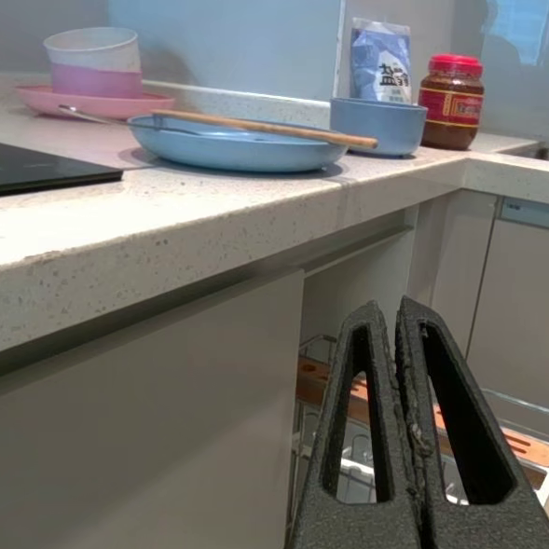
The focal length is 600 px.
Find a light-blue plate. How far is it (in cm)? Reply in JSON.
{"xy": [226, 147], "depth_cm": 47.3}
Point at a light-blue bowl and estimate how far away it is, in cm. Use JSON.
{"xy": [388, 122], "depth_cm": 65.4}
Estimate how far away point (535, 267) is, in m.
0.785
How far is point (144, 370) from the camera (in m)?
0.383
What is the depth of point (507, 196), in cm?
75.3
